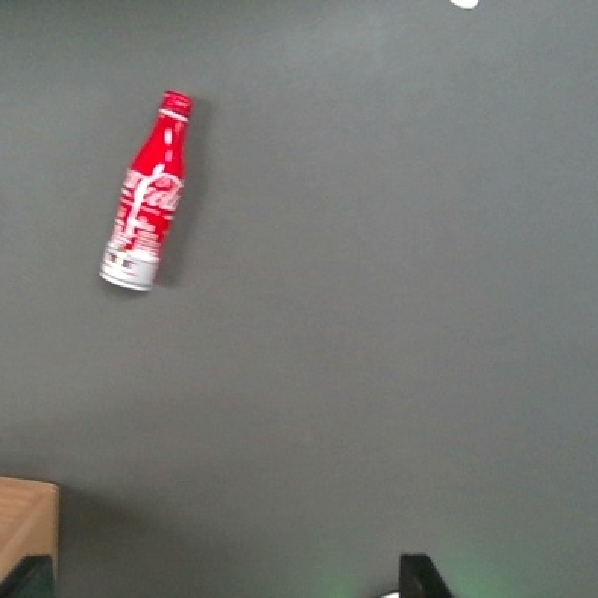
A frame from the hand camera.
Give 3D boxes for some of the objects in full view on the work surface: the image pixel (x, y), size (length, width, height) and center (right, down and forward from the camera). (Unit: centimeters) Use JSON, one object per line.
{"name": "red coca-cola bottle", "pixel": [152, 187], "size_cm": [18.4, 5.2, 5.3], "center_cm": [-14.0, -10.2, 57.5]}

